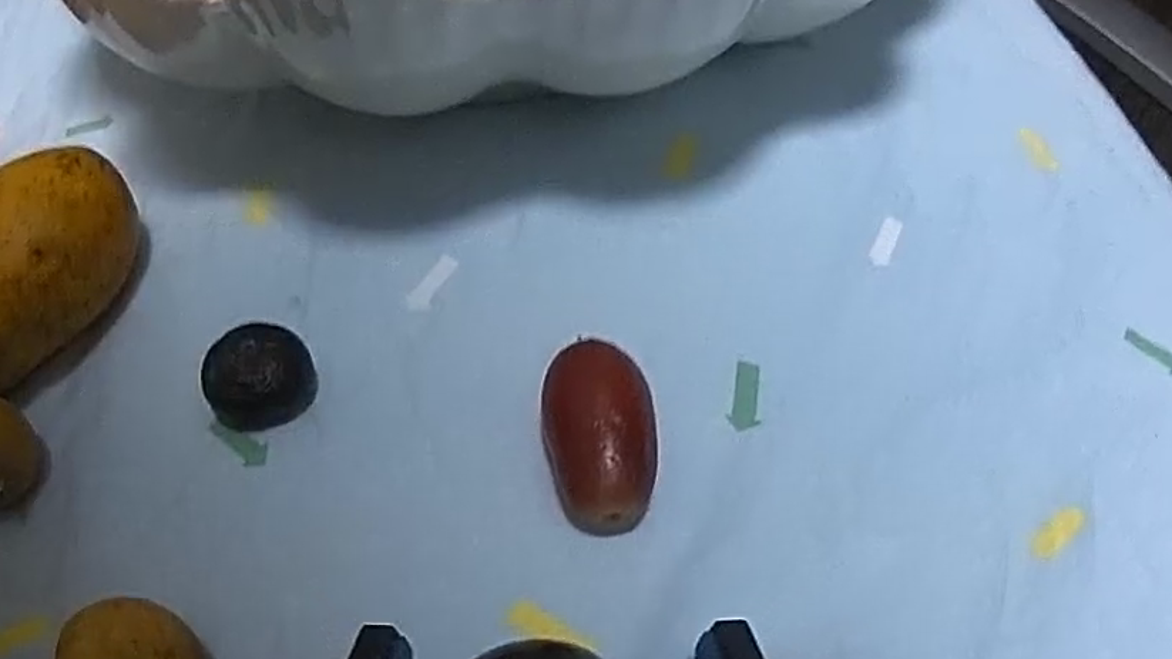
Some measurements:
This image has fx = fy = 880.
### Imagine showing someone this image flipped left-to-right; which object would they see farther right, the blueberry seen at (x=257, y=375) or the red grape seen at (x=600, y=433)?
The blueberry

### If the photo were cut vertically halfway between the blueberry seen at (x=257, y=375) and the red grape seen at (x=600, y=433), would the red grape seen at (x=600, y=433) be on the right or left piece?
Right

